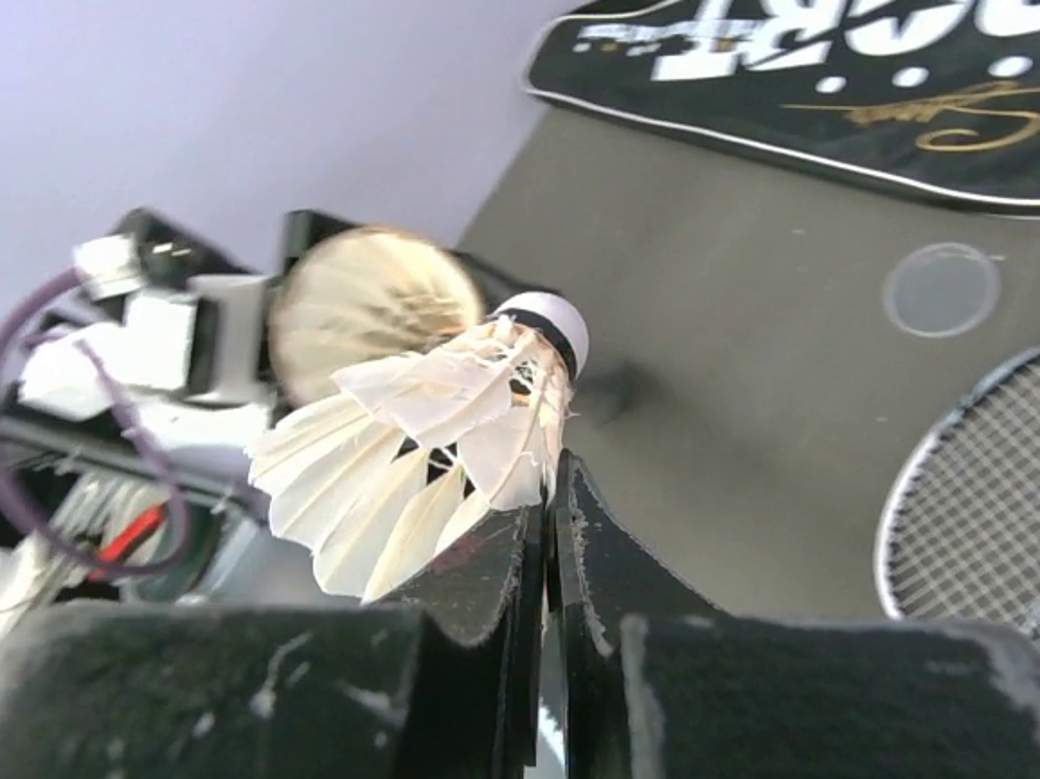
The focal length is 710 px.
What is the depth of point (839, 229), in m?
0.519
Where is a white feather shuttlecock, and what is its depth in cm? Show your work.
Location: (375, 294)
Edge pixels: (268, 346), (453, 257)
Span in the image = sqrt((453 - 268)^2 + (346 - 257)^2) = 205 px
Physical span ≈ 6.7 cm
Depth = focal length * physical span / span in the image = 710 * 6.7 / 205 = 23.2 cm
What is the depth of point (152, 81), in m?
0.658
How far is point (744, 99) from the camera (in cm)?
61.3
